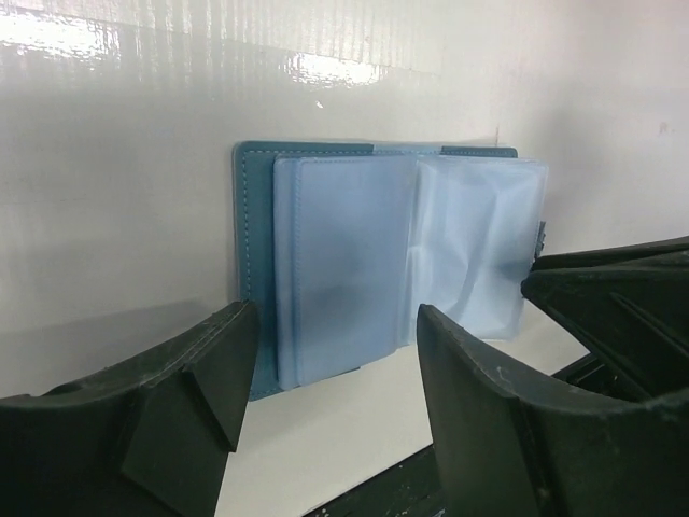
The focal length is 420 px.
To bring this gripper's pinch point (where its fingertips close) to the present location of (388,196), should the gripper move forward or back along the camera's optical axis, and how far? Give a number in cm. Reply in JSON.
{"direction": "forward", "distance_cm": 3.7}

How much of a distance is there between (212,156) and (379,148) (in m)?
0.072

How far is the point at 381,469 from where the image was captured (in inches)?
9.68

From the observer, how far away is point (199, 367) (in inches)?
3.65

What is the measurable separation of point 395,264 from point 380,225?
0.073ft

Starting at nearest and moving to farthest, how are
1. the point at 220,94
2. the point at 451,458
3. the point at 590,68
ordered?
the point at 451,458 → the point at 220,94 → the point at 590,68

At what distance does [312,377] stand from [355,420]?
0.053 meters

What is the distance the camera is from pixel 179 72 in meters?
0.127

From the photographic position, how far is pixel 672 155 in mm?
377

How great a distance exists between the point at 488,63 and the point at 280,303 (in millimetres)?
154

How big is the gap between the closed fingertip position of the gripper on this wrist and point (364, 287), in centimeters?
4.4

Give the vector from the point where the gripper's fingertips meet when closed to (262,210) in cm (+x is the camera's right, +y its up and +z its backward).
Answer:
(-2.7, 3.5, -0.6)

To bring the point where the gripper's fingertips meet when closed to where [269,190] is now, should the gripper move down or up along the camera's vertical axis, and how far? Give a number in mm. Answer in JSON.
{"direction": "up", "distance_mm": 43}

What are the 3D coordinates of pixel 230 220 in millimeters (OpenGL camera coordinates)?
(-42, 15, -150)

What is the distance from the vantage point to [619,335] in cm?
17.8

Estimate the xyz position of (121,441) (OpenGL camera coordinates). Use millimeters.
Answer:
(-34, -27, -62)

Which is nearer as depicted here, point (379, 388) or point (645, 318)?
point (645, 318)

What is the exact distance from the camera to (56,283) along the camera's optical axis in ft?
0.403

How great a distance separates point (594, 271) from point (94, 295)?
192mm

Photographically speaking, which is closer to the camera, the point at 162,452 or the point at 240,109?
the point at 162,452

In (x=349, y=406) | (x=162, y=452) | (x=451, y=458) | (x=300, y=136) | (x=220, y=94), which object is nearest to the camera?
(x=162, y=452)

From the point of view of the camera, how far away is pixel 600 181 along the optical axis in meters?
0.309

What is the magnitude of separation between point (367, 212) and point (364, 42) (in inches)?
2.63

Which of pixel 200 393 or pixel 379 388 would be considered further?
pixel 379 388

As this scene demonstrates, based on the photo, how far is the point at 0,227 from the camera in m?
0.112

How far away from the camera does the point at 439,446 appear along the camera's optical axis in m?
0.108

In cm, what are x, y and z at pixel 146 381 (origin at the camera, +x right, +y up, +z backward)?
(-3.7, -2.2, -7.7)
